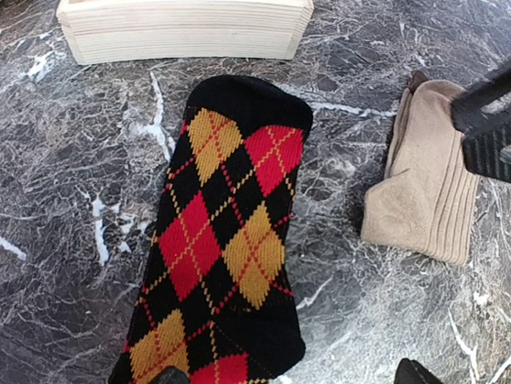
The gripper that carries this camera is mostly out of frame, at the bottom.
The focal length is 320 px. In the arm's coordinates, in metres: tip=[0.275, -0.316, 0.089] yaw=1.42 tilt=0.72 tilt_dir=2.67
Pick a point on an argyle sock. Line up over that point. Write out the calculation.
Argyle sock: at (214, 315)
Going straight down, the gripper lands at: (261, 353)
Gap right in the picture ≈ -0.023 m
Gap up in the picture ≈ 0.019 m
Picture right, in the arm's axes = (cos(yaw), sin(yaw)) = (cos(1.42), sin(1.42)) = (0.150, 0.989)
Picture up, in the arm's axes = (-sin(yaw), cos(yaw)) = (-0.989, 0.150)
Move = gap right × picture right + gap up × picture up = -0.023 × (0.150, 0.989) + 0.019 × (-0.989, 0.150) = (-0.022, -0.020) m
New position = tip + move = (0.275, -0.316) + (-0.022, -0.020) = (0.253, -0.336) m
Length of the move = √((-0.022)² + (-0.020)²) = 0.030 m
Lined up already (within 0.02 m)? 0.030 ≥ 0.02, so no
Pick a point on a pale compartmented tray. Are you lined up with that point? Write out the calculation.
Pale compartmented tray: at (106, 27)
Going straight down, the gripper lands at: (261, 353)
Gap right in the picture ≈ -0.104 m
Gap up in the picture ≈ 0.180 m
Picture right, in the arm's axes = (cos(yaw), sin(yaw)) = (cos(1.42), sin(1.42)) = (0.150, 0.989)
Picture up, in the arm's axes = (-sin(yaw), cos(yaw)) = (-0.989, 0.150)
Move = gap right × picture right + gap up × picture up = -0.104 × (0.150, 0.989) + 0.180 × (-0.989, 0.150) = (-0.194, -0.076) m
New position = tip + move = (0.275, -0.316) + (-0.194, -0.076) = (0.081, -0.392) m
Length of the move = √((-0.194)² + (-0.076)²) = 0.208 m
Lined up (within 0.02 m)? 0.208 ≥ 0.02, so no
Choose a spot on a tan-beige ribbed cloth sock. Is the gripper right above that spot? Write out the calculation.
Tan-beige ribbed cloth sock: at (419, 210)
Going straight down, the gripper lands at: (261, 353)
Gap right in the picture ≈ 0.108 m
Gap up in the picture ≈ 0.081 m
Picture right, in the arm's axes = (cos(yaw), sin(yaw)) = (cos(1.42), sin(1.42)) = (0.150, 0.989)
Picture up, in the arm's axes = (-sin(yaw), cos(yaw)) = (-0.989, 0.150)
Move = gap right × picture right + gap up × picture up = 0.108 × (0.150, 0.989) + 0.081 × (-0.989, 0.150) = (-0.064, 0.119) m
New position = tip + move = (0.275, -0.316) + (-0.064, 0.119) = (0.211, -0.197) m
Length of the move = √((-0.064)² + 0.119²) = 0.135 m
Lined up (within 0.02 m)? 0.135 ≥ 0.02, so no
